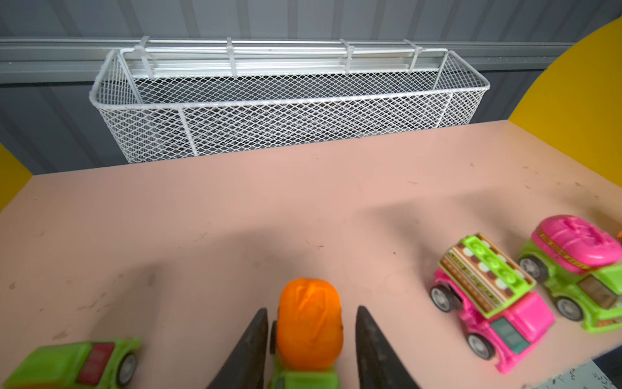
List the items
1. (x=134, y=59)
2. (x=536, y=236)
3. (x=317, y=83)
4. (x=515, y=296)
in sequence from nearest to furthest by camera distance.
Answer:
1. (x=515, y=296)
2. (x=536, y=236)
3. (x=134, y=59)
4. (x=317, y=83)

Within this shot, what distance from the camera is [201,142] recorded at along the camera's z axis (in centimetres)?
19.4

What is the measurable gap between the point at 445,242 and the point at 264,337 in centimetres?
13.0

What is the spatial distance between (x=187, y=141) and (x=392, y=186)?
181 millimetres

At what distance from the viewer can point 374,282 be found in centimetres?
12.8

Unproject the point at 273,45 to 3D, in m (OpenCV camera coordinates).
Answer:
(-0.045, -0.165, 0.259)

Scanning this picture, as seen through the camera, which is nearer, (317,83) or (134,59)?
(134,59)

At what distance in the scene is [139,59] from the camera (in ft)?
0.728

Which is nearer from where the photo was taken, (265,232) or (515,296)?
(515,296)

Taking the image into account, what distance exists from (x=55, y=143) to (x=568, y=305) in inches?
20.12

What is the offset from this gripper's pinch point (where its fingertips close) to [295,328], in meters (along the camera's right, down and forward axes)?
(-0.005, -0.006, -0.017)

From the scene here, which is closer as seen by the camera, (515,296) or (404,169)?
(515,296)

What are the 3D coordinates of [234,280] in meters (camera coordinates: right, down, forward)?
(-0.044, 0.046, 0.125)

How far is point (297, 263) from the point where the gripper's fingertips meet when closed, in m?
0.043

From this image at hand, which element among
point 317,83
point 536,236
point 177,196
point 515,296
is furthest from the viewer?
point 317,83

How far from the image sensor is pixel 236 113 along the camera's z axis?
0.187 meters

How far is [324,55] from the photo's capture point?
0.272m

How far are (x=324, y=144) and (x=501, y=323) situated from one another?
0.175 meters

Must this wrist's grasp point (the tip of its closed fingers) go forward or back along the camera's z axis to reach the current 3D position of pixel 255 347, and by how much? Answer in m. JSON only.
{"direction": "back", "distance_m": 0.022}

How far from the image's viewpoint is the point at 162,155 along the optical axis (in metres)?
0.194

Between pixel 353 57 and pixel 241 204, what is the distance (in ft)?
0.768

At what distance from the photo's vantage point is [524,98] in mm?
257

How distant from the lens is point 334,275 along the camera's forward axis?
13.0 cm

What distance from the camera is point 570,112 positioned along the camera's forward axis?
0.222 meters

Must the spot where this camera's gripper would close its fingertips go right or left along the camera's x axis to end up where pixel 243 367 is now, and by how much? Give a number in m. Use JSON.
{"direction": "left", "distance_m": 0.019}

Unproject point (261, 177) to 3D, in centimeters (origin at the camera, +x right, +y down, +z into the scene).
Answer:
(-4.2, -1.4, 18.4)

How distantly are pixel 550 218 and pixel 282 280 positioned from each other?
159mm
